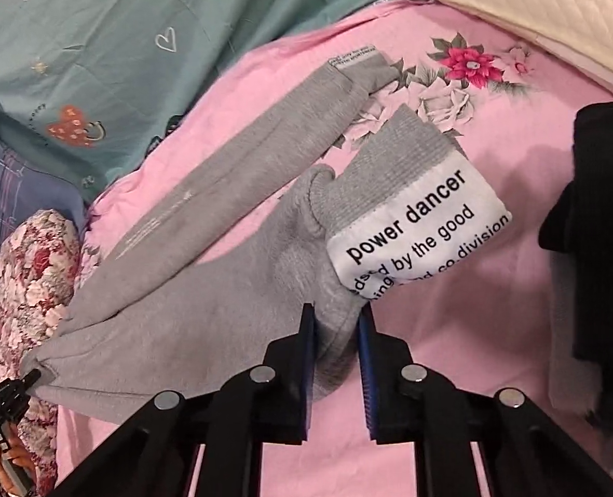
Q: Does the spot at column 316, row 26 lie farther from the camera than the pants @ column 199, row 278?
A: yes
